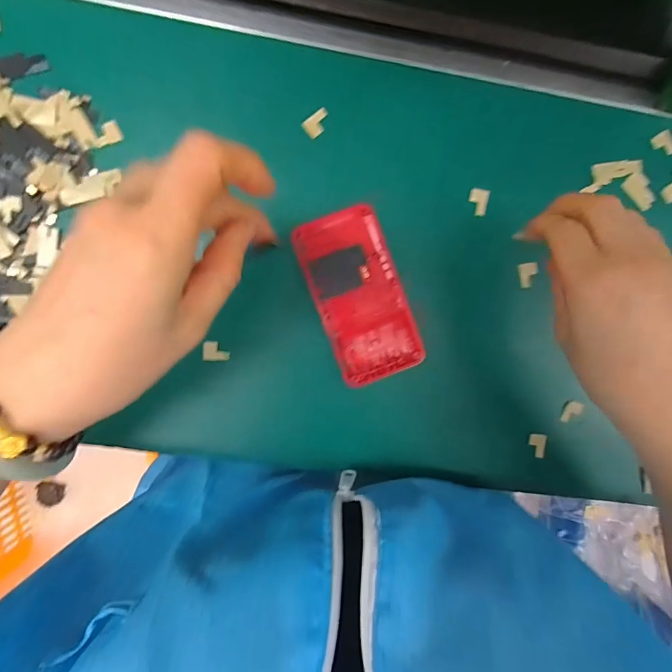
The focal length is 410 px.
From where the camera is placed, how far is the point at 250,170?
0.16m

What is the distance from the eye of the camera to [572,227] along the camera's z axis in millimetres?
229

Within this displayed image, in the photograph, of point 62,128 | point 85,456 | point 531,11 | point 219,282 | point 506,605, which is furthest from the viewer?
point 85,456

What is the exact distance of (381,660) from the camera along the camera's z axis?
161mm

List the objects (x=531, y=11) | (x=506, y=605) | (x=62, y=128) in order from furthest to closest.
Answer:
(x=531, y=11) → (x=62, y=128) → (x=506, y=605)

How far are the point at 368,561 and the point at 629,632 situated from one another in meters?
0.13

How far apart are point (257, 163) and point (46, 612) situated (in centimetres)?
23.2

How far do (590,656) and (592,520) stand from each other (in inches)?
16.90

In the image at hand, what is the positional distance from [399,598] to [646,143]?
363 mm

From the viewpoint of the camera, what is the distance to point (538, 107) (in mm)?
323

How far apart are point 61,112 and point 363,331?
252 mm

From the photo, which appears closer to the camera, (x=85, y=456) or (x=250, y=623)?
(x=250, y=623)

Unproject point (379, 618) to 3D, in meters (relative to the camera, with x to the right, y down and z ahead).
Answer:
(0.018, 0.117, 0.172)

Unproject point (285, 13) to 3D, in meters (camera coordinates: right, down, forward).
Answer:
(-0.036, -0.231, 0.297)

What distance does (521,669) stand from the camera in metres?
0.18

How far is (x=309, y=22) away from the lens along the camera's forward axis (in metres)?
0.30

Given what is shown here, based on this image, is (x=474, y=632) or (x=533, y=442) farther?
(x=533, y=442)

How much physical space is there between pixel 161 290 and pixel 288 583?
14.6 centimetres

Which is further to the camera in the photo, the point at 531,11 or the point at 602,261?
the point at 531,11

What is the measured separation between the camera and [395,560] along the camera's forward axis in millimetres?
197

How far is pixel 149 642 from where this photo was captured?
174mm

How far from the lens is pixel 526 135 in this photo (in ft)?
1.10

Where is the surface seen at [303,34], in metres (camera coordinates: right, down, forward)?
(-0.024, -0.222, 0.305)
